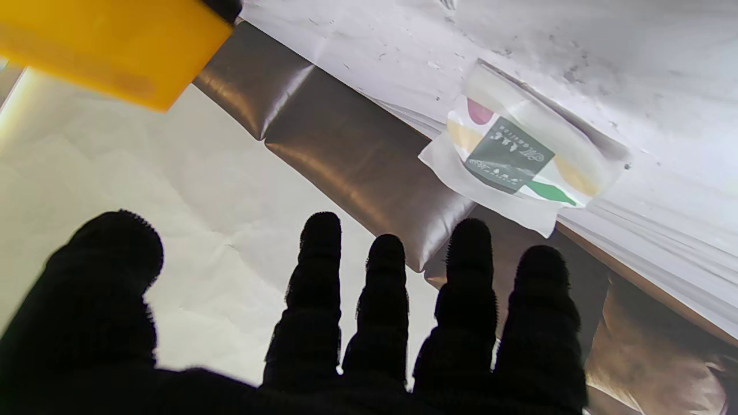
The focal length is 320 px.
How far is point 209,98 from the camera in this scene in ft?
2.121

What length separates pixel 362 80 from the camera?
18.35 inches

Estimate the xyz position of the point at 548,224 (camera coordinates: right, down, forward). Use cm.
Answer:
(13.0, 0.8, 22.3)

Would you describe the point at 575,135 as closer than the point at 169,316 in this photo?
Yes

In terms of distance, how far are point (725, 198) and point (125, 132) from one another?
89.6cm

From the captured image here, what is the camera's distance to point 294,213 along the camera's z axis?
0.575 m

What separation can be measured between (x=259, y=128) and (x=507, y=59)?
0.519 meters

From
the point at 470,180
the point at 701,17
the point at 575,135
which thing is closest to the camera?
the point at 701,17

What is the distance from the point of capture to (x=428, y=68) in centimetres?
27.0

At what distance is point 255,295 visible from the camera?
577mm

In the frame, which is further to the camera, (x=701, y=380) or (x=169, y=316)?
(x=169, y=316)

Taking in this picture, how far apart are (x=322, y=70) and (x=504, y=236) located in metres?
0.444

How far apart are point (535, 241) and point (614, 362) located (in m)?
0.203

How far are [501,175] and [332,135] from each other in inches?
15.68

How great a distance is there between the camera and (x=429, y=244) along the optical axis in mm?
518

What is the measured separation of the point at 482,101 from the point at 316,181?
1.317ft

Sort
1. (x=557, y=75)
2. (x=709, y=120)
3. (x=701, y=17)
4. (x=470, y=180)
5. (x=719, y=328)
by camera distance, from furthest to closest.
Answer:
(x=719, y=328), (x=470, y=180), (x=557, y=75), (x=709, y=120), (x=701, y=17)

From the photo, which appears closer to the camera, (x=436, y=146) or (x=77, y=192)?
(x=436, y=146)

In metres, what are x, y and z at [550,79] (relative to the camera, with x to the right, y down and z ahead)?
(0.104, -0.075, 0.176)

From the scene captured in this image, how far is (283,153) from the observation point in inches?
23.21

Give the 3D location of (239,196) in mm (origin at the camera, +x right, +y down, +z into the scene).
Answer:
(-241, -32, 602)

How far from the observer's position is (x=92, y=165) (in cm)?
68.6

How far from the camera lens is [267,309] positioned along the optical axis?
1.868 feet
